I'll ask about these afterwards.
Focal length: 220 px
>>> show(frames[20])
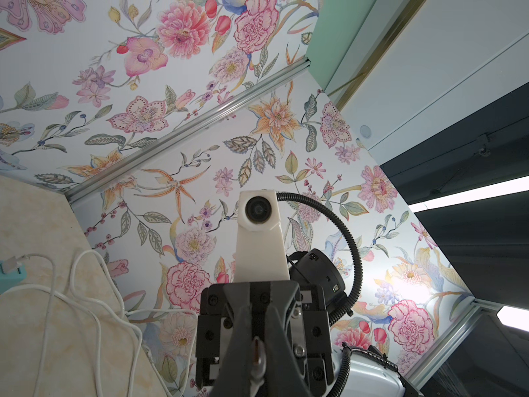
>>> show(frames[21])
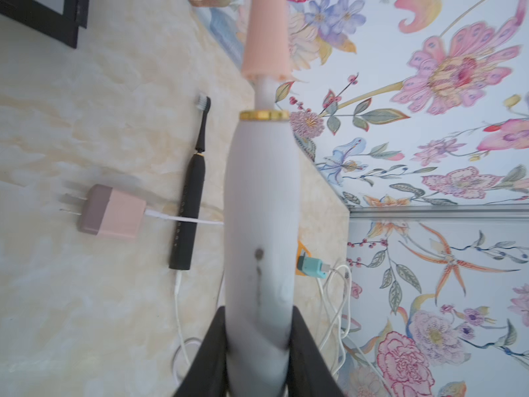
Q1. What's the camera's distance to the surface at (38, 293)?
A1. 17.8 cm

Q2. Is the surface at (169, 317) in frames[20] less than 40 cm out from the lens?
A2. no

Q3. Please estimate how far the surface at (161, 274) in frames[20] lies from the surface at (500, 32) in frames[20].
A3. 201.5 cm

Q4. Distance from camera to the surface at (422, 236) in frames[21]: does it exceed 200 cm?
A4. no

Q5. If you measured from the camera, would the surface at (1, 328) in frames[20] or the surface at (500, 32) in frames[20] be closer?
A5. the surface at (1, 328) in frames[20]

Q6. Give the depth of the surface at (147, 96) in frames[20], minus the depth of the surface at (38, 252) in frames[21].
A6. 38.8 cm

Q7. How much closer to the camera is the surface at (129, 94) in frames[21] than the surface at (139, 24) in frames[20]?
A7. 17.4 cm

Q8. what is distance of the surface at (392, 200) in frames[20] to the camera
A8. 84.4 cm

